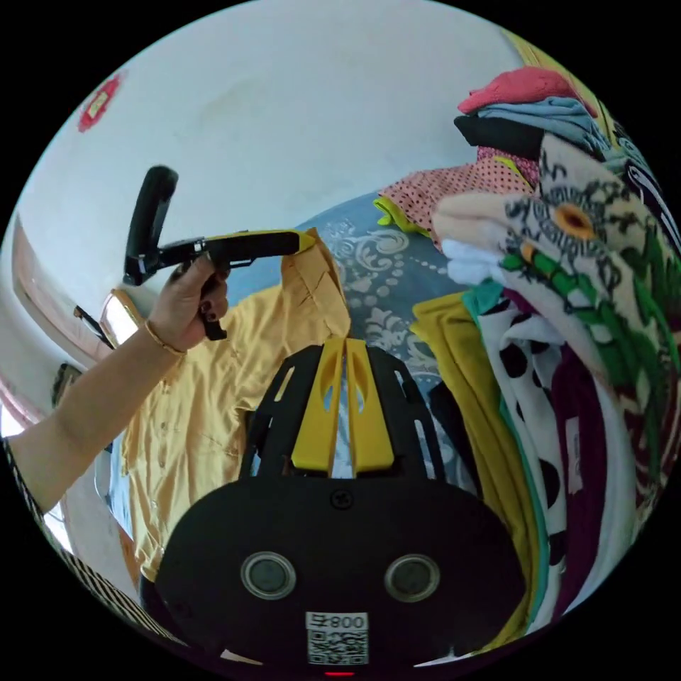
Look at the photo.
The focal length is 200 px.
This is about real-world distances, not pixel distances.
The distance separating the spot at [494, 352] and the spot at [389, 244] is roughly 0.268 meters.
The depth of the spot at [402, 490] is 0.046 meters.
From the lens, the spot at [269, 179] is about 0.397 meters away.
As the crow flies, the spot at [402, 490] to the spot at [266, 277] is 0.439 meters.
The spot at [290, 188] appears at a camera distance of 0.427 meters.
